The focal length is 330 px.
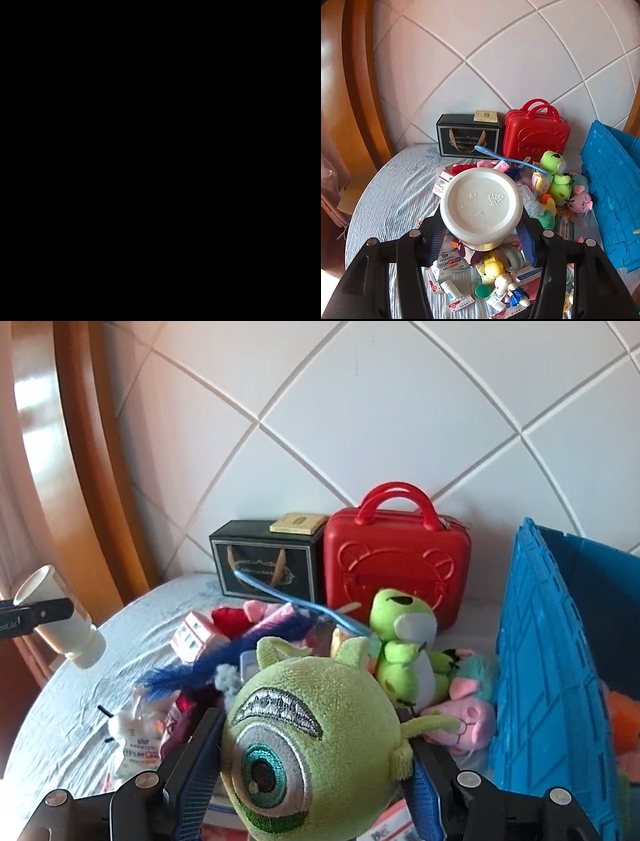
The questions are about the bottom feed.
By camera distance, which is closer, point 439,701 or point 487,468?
point 439,701

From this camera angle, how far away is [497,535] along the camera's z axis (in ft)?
2.311

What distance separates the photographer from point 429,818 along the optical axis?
0.062m

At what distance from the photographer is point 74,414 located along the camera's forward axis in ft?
2.224

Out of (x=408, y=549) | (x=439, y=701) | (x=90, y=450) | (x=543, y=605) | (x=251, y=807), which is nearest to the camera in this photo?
(x=251, y=807)

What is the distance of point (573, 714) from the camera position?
0.181 m

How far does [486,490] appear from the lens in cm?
66.3

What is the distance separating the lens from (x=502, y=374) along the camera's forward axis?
1.702 feet

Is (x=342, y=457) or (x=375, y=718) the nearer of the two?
(x=375, y=718)

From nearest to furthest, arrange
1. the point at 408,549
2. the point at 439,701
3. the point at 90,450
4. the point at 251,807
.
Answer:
the point at 251,807, the point at 439,701, the point at 408,549, the point at 90,450

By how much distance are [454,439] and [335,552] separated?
1.199ft

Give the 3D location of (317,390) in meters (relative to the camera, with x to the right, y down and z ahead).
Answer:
(-0.003, -0.430, 0.656)

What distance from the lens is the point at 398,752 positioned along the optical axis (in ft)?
0.278

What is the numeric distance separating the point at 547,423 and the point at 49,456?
134.9 cm

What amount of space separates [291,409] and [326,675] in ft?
2.426

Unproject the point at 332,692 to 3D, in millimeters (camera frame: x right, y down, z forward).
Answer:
(4, 31, 87)

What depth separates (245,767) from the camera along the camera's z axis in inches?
3.28

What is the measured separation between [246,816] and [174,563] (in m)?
1.074

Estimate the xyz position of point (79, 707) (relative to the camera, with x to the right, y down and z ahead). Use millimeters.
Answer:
(-533, 258, 547)

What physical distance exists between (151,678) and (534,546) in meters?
0.614

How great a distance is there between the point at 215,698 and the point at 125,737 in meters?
0.185

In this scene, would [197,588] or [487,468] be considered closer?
[487,468]

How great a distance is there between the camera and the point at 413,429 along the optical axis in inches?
25.51
